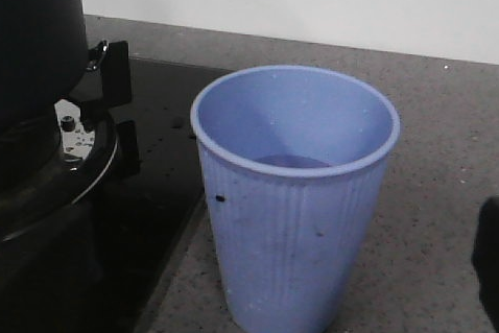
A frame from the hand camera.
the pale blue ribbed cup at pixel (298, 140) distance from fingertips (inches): 5
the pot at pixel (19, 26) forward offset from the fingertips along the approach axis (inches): 5
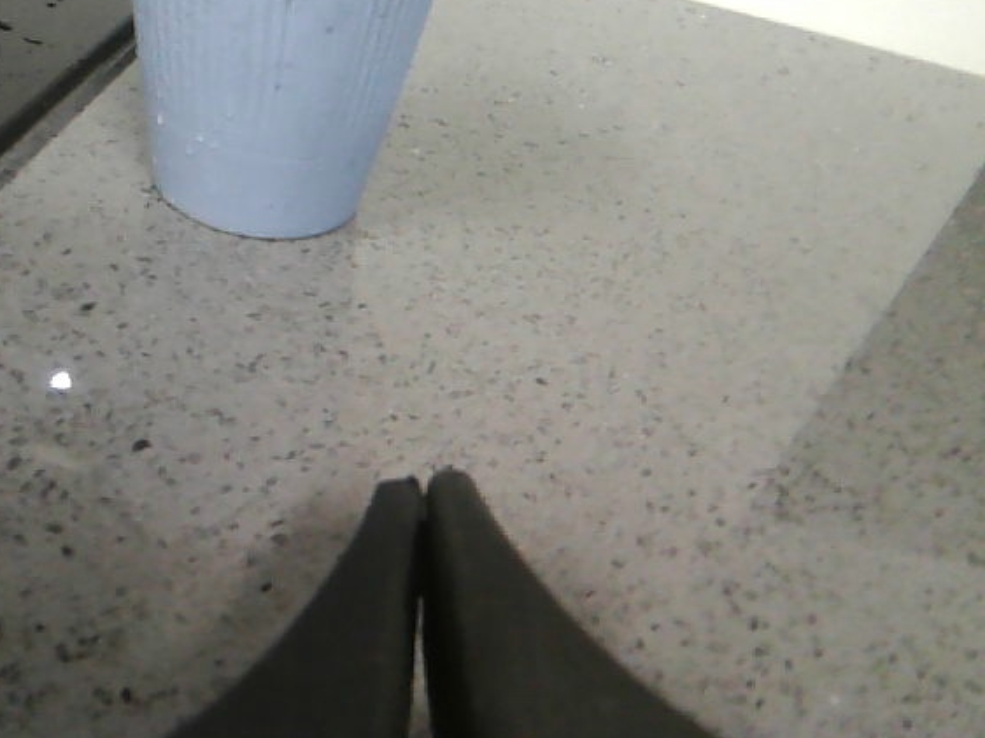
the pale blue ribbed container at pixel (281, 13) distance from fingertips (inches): 4
